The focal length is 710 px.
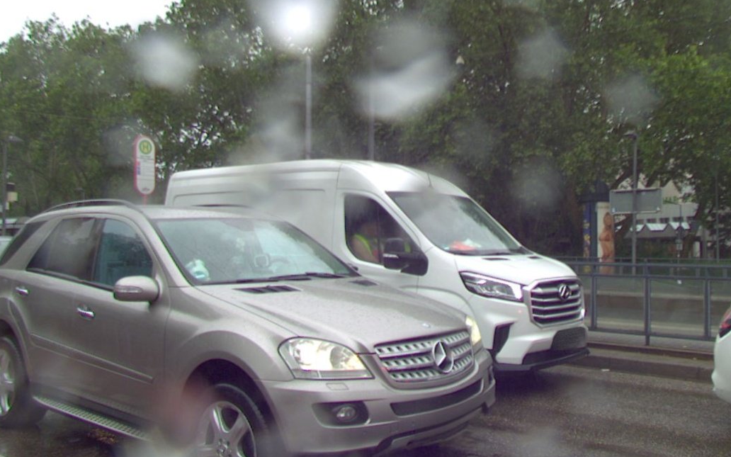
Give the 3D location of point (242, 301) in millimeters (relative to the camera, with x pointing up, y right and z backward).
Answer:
(-400, -690, -3991)

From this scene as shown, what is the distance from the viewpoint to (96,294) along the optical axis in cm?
485

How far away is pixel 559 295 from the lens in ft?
22.4

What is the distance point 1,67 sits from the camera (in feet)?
207

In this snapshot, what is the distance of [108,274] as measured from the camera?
4849 mm

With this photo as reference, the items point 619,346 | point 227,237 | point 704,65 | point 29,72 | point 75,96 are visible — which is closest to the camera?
point 227,237

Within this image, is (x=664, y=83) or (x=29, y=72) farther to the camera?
(x=29, y=72)

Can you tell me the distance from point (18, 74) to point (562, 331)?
66.7 meters

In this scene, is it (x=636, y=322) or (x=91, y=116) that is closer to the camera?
(x=636, y=322)

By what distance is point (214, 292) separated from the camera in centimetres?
413

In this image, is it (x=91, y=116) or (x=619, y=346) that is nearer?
(x=619, y=346)

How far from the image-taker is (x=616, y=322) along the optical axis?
1064 centimetres

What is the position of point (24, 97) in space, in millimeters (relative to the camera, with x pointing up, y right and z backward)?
(10220, -27339, -57252)

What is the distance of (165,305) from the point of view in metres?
4.30

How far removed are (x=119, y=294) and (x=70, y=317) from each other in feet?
2.89

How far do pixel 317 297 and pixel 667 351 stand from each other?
572cm

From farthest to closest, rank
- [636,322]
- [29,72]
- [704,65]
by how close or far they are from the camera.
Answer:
[29,72] → [704,65] → [636,322]

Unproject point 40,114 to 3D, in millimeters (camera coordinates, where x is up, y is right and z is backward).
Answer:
(8633, -25278, -55446)

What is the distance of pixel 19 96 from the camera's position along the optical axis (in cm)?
5684

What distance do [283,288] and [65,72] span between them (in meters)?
63.7

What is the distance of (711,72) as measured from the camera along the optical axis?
29.6m

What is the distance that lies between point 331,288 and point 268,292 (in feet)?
1.27

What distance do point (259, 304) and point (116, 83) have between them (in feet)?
209
